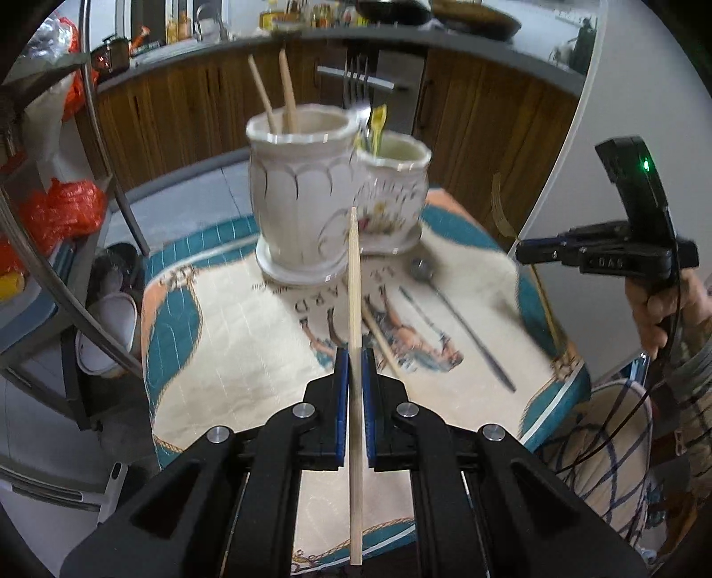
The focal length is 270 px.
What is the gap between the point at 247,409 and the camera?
18.9 cm

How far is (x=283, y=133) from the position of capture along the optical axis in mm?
196

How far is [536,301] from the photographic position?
0.28m

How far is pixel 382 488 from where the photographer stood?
160mm

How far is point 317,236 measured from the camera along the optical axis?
0.21m

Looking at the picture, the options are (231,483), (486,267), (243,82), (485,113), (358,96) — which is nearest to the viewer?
(231,483)

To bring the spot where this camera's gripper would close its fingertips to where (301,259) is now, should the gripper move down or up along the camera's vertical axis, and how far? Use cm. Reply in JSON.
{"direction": "up", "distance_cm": 6.3}

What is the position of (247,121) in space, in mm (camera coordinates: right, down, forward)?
(-604, -982, 1270)

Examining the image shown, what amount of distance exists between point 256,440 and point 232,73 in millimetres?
1626

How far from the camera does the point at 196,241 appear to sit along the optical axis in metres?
0.28

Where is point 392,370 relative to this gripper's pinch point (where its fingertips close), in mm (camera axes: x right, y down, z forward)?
(34, 31, 91)

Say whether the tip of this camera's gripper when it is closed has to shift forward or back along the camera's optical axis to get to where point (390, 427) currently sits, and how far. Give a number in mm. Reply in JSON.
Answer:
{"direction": "back", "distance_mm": 56}

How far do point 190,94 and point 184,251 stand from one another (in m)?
1.36

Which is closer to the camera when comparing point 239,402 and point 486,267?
point 239,402

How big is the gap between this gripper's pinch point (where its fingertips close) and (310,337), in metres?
0.11

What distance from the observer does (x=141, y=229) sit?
105.3cm

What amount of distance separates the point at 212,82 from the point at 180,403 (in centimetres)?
154.0

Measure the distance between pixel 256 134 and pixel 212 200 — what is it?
127.6cm

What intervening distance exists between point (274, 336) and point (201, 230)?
0.17 metres

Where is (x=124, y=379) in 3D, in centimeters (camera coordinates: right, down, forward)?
(-66.1, 25.5, 55.9)

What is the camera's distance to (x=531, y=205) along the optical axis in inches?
17.95

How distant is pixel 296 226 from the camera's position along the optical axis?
0.651 ft

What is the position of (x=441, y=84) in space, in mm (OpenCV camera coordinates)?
(214, -501, 494)

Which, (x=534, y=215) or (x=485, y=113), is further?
(x=485, y=113)

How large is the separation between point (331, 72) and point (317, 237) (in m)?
0.94

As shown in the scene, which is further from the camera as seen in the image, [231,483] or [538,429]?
[538,429]

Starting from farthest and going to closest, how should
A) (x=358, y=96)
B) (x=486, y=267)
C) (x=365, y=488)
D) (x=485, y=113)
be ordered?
(x=358, y=96)
(x=485, y=113)
(x=486, y=267)
(x=365, y=488)
